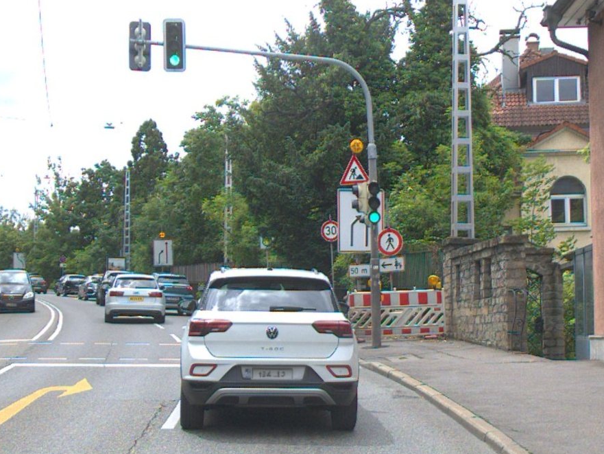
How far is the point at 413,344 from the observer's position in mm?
22720

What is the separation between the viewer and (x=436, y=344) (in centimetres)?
2230

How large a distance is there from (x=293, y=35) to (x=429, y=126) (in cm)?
553

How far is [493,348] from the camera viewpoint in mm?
20631

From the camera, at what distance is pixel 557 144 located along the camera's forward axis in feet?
129

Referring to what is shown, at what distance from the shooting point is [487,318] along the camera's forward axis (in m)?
21.2

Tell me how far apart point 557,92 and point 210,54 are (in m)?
22.3

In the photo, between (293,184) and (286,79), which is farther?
(286,79)

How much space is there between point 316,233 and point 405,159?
358 centimetres

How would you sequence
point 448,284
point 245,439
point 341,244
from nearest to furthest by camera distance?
point 245,439
point 448,284
point 341,244

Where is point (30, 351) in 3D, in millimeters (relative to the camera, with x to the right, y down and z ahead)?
(-5450, 2383, 22219)

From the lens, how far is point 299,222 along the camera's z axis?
3993 centimetres

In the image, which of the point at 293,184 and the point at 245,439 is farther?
the point at 293,184

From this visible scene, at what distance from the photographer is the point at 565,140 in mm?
39296

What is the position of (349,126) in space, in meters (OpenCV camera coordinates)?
(1.47, -2.91, 33.67)

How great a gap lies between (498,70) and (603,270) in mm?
20957

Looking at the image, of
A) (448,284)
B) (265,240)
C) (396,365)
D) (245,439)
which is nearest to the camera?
(245,439)

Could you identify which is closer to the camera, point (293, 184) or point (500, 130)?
point (293, 184)

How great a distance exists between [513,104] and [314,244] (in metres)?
11.3

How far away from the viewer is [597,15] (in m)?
17.6

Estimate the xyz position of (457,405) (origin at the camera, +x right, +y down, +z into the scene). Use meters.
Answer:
(1.80, 1.96, 12.71)

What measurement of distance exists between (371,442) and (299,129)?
26806mm

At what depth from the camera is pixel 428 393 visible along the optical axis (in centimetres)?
1406
